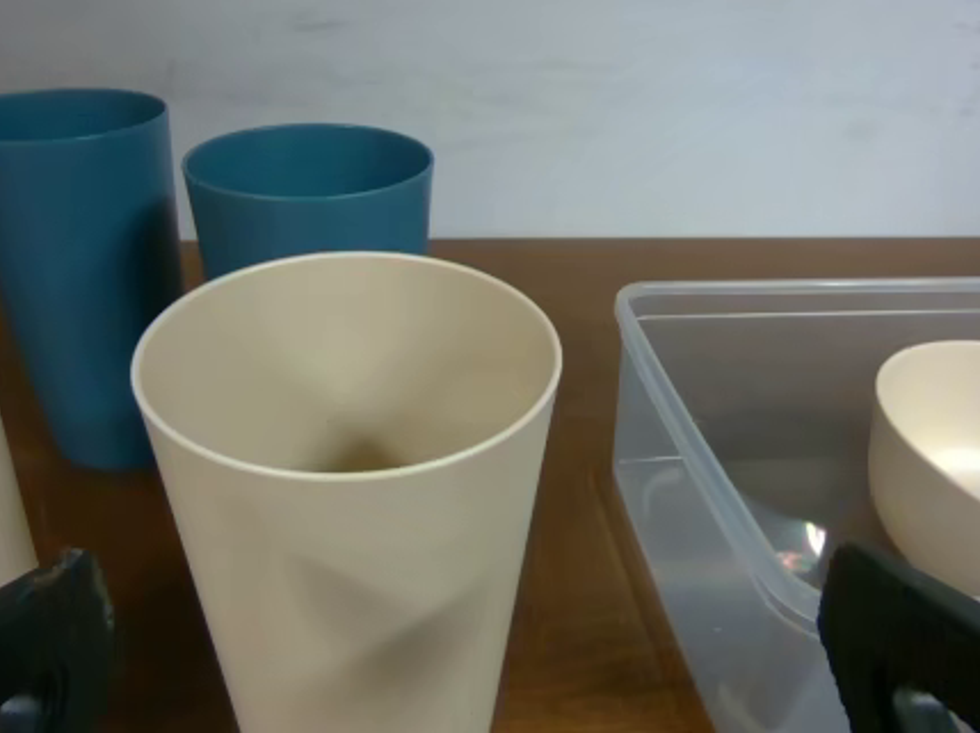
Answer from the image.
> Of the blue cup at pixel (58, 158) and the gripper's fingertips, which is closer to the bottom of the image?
the gripper's fingertips
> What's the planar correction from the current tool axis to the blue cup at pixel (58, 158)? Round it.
left: 16 centimetres / up: 1 centimetre
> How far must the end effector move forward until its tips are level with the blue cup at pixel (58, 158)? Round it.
21 centimetres
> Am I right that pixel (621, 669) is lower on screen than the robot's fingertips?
yes
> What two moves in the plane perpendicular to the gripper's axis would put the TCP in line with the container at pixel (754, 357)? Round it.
right: 14 centimetres / down: 10 centimetres
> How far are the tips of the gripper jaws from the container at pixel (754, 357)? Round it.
30 centimetres
